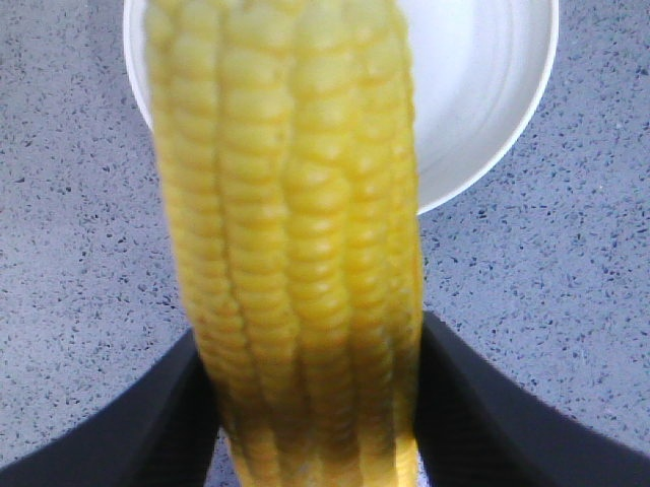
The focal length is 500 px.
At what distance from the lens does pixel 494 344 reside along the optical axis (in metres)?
0.238

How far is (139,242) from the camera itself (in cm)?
25.7

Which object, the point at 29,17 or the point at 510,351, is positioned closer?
the point at 510,351

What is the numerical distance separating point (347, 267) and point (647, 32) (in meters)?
0.244

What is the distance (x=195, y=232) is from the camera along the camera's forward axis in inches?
3.10

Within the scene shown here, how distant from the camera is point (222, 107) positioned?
0.070 metres

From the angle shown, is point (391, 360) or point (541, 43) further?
point (541, 43)

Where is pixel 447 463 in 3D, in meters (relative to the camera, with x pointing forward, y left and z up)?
(0.065, -0.017, -0.031)

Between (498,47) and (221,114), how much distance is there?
20.6cm

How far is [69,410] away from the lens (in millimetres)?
255

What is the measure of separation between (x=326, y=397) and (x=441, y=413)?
2.1 cm

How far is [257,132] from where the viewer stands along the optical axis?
0.071m

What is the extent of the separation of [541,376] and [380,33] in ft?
0.702

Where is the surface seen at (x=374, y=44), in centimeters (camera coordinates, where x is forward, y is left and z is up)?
(7.1, -0.9, 2.5)

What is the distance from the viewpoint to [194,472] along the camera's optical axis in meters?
0.070

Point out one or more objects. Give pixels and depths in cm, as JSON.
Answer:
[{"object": "cob", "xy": [296, 224], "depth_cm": 7.6}, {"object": "white-looking plate", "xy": [503, 122], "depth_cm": 22.7}]

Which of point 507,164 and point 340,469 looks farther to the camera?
point 507,164

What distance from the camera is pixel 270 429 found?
0.093 metres
